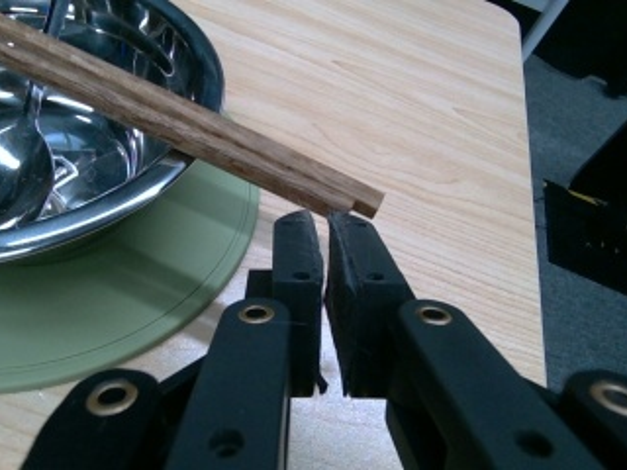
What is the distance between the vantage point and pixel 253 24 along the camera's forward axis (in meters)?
0.257

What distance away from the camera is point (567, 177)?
1.379 m

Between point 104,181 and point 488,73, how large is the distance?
0.837 feet

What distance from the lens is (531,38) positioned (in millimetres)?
1596

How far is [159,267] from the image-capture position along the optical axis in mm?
143

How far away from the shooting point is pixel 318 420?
133mm

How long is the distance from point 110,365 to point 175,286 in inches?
1.23

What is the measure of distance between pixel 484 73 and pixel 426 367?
0.919 ft

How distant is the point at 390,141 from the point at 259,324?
0.173 m

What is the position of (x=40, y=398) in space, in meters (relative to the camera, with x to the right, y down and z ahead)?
(-0.078, 0.046, 0.115)

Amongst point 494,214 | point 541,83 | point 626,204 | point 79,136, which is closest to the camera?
point 79,136

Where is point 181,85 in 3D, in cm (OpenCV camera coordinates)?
(-4.6, -5.2, 14.4)

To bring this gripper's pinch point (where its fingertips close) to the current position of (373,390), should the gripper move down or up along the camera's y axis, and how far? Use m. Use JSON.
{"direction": "down", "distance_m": 0.023}

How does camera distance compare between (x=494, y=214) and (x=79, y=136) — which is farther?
(x=494, y=214)

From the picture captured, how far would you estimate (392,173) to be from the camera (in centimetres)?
20.9

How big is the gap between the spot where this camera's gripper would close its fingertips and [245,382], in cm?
5.9

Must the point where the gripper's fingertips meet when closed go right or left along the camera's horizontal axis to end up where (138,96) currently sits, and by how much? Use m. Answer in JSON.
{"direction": "left", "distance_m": 0.041}

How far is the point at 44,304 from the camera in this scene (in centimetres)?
12.6

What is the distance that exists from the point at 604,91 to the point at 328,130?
2.053 meters

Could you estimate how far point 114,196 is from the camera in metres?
0.098

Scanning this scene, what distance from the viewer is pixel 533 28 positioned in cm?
157.8

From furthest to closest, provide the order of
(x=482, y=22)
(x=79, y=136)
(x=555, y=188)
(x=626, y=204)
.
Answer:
(x=555, y=188) > (x=626, y=204) > (x=482, y=22) > (x=79, y=136)

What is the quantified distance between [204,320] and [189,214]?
4.2cm

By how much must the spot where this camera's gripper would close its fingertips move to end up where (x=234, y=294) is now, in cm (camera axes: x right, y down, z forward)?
(-2.9, 1.5, 3.6)

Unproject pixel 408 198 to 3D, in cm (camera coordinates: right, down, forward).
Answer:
(4.4, -1.7, 20.2)

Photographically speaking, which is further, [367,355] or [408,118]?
[408,118]

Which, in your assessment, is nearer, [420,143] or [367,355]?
[367,355]
